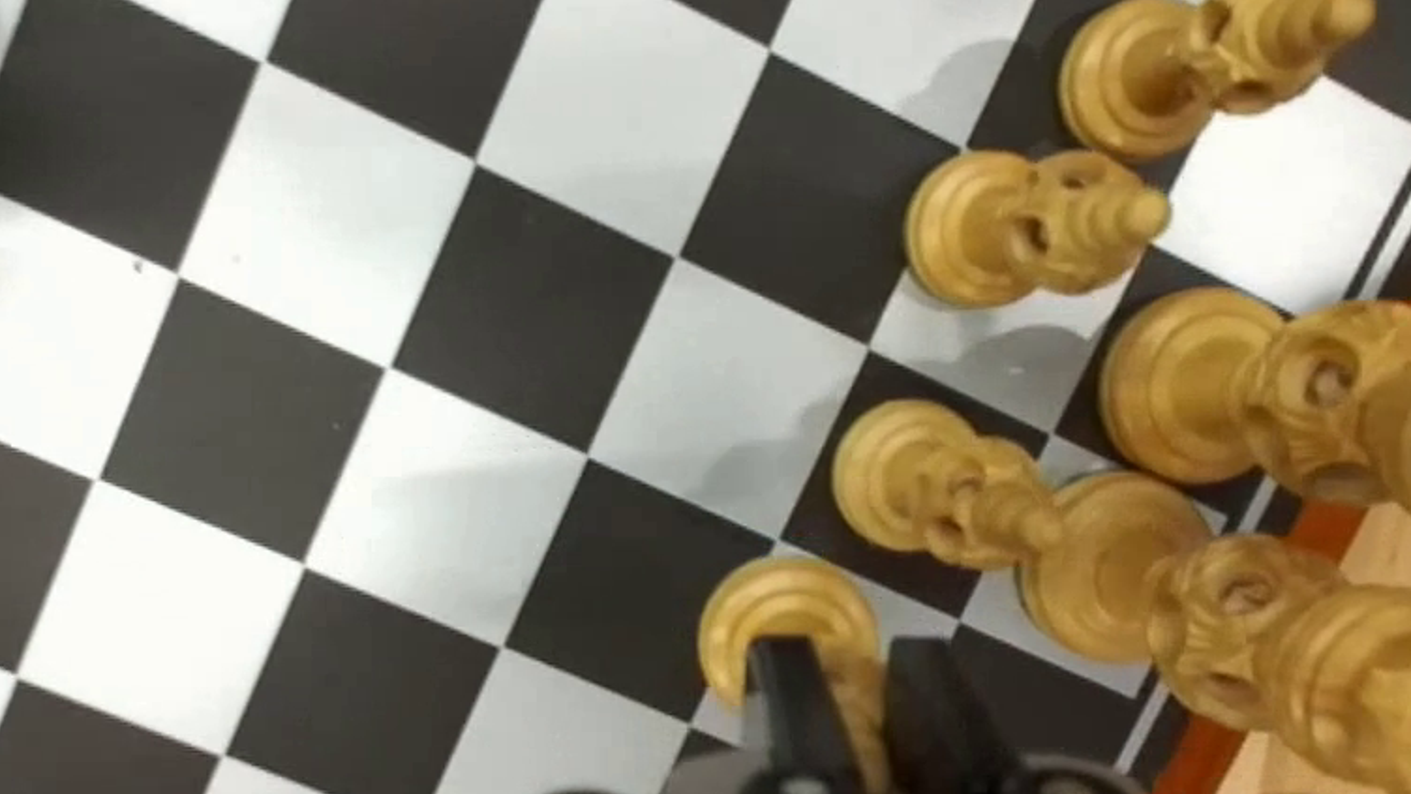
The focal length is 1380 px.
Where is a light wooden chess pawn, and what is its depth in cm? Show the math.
Position in the image: (1025, 228)
Edges: (1037, 162), (1037, 290)
Size in the image = 290 - 162 = 128 px
Actual size ~ 2.0 cm
Distance = focal length * actual size / size in the image = 1380 * 2.0 / 128 = 21.6 cm
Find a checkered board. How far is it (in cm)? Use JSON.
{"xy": [182, 579], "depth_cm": 25.1}
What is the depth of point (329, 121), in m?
0.239
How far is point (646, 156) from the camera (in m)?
0.245
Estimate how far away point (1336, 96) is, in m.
0.254
